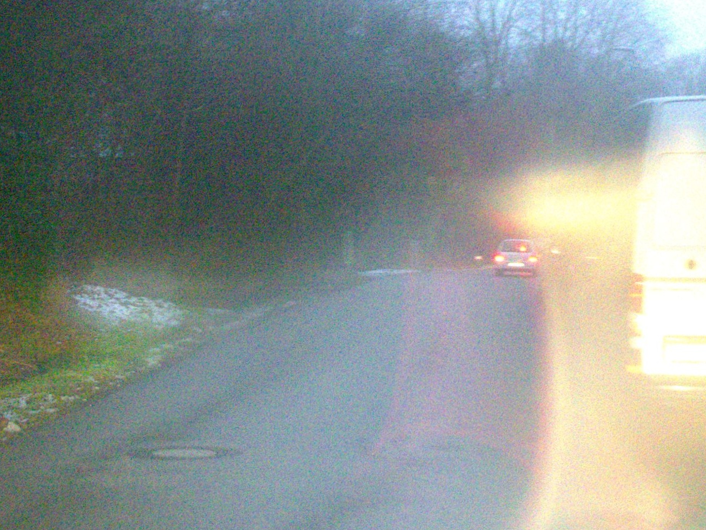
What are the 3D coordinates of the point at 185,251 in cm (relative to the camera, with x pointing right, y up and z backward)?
(-319, 25, -3538)

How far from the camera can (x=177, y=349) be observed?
22255mm

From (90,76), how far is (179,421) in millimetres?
12948

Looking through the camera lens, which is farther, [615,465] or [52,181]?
[52,181]

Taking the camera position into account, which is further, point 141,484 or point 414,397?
point 414,397

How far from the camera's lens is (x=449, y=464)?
12.4 m

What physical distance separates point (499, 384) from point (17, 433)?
6622mm

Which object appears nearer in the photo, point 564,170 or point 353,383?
point 564,170

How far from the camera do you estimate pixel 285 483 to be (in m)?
11.1

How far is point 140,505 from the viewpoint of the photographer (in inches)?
403

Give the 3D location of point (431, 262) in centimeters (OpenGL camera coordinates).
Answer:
(316, 10, -7406)

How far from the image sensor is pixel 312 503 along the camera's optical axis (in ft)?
34.5

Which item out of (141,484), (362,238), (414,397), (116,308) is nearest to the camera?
(141,484)

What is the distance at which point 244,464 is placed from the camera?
1206 cm

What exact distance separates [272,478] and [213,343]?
40.2 ft

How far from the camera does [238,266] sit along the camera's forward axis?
44.2 meters

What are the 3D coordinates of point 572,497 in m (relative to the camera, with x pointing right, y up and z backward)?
(1.28, -1.35, -10.80)

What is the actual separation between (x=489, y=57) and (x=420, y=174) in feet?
81.2

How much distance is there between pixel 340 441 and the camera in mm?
13764

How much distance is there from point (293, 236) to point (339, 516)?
144 feet

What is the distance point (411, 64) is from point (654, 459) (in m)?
36.9

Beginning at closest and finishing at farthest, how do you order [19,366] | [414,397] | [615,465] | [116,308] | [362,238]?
[615,465] < [414,397] < [19,366] < [116,308] < [362,238]

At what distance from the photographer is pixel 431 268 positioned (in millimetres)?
73838
